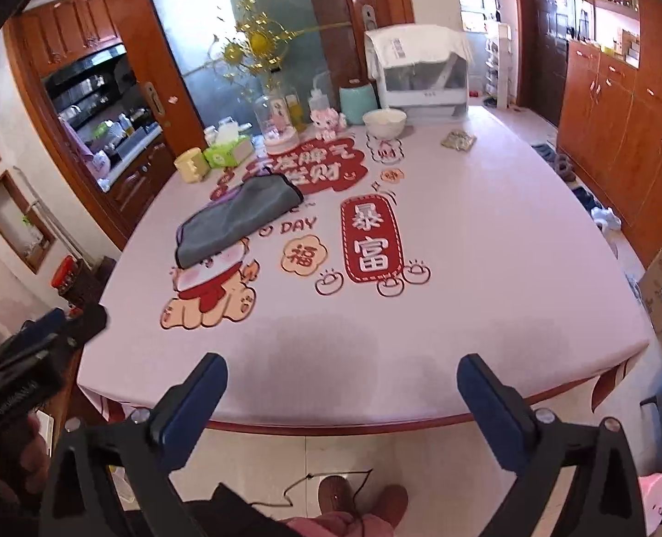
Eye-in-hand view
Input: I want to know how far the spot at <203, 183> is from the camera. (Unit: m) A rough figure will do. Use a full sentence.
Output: The depth of the spot at <203, 183> is 0.77m.
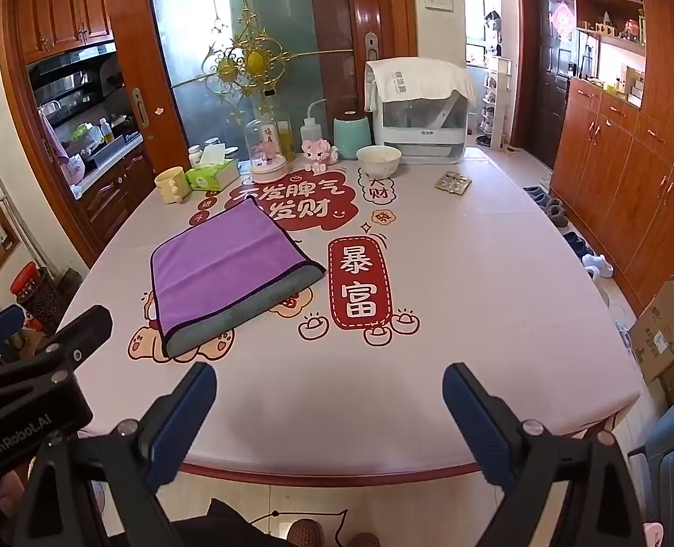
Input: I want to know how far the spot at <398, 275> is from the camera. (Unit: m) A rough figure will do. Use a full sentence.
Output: The depth of the spot at <398, 275> is 0.49m.
